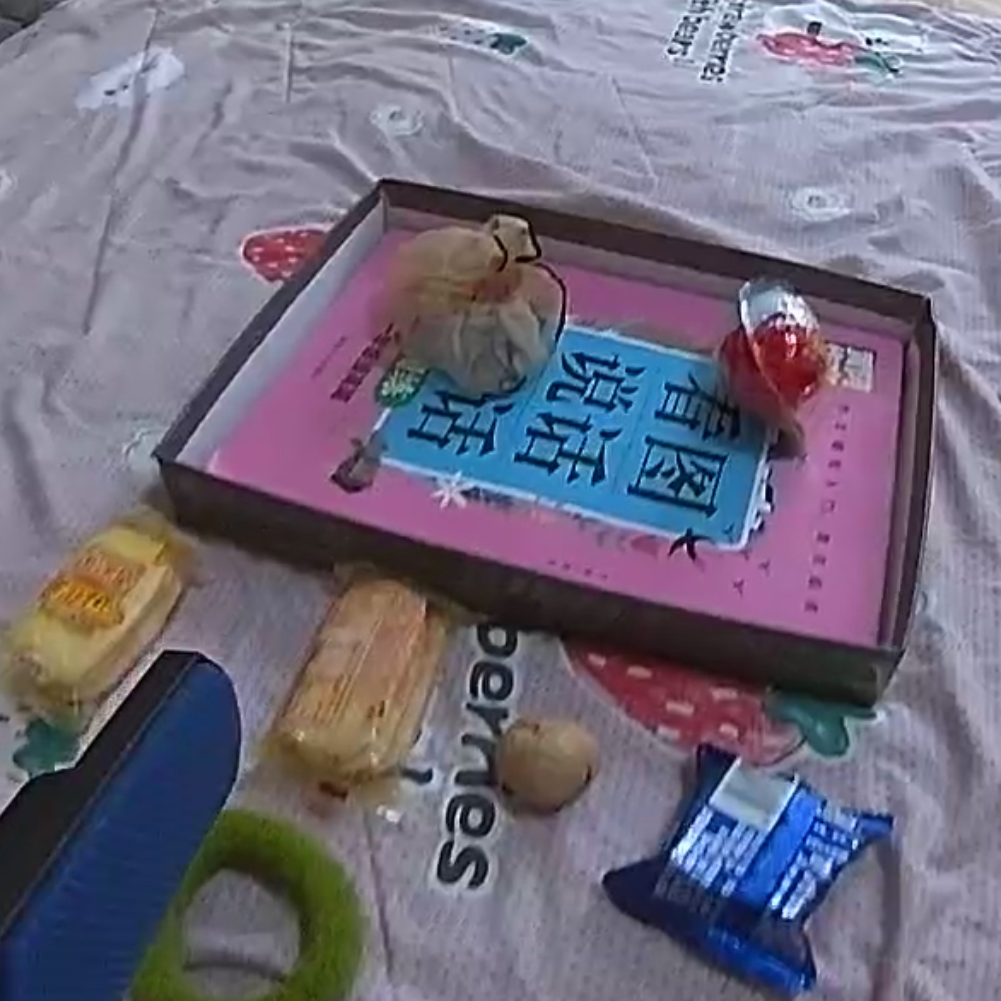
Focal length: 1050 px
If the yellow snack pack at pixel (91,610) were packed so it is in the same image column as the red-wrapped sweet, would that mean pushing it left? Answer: no
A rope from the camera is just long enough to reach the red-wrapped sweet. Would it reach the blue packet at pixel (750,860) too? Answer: yes
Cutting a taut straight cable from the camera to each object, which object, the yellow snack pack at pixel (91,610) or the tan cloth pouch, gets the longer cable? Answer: the tan cloth pouch
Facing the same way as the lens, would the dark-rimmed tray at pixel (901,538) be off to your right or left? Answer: right
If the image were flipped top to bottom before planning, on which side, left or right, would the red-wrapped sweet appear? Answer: right
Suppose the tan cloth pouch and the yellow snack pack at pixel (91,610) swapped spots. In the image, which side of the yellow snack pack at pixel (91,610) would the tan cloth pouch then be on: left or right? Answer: left
